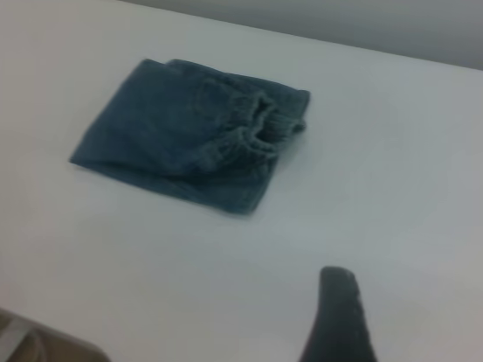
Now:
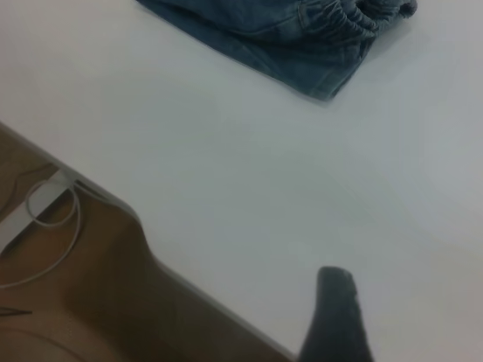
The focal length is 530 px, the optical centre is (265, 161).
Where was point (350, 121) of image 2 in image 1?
[272, 228]
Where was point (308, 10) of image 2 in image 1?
[219, 148]
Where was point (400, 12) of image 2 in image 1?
[294, 131]
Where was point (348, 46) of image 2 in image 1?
[258, 167]
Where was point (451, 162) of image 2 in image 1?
[359, 245]
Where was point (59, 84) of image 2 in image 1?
[19, 251]
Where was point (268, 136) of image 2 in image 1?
[207, 256]
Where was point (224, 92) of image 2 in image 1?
[163, 226]
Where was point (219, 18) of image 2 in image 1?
[148, 165]
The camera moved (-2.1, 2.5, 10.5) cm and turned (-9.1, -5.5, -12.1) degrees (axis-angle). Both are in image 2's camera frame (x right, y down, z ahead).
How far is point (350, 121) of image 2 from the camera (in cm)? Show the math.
In image 1: (272, 228)
Lens distortion: small
Without the rotation = (272, 228) rotated by (9.1, 5.5, 12.1) degrees = (317, 149)
Shift in x = 317 - 350 = -33 px
Pixels from centre = 317 - 265 = 52 px
Depth = (focal length × move right - pixels from centre × move ahead) / shift = (530 × (-2.1) - 52 × 10.5) / (-33) = (-1113 - 546) / (-33) = -1659 / (-33) = 50.3 cm
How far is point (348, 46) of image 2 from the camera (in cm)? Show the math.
In image 1: (258, 167)
Lens distortion: small
Without the rotation = (258, 167) rotated by (9.1, 5.5, 12.1) degrees = (317, 86)
Shift in y = 86 - 46 = 40 px
Pixels from centre = 86 - 161 = -75 px
Depth = (focal length × move down - pixels from centre × move ahead) / shift = (530 × 2.5 - (-75) × 10.5) / 40 = (1325 - (-787.5)) / 40 = 2112.5 / 40 = 52.8 cm
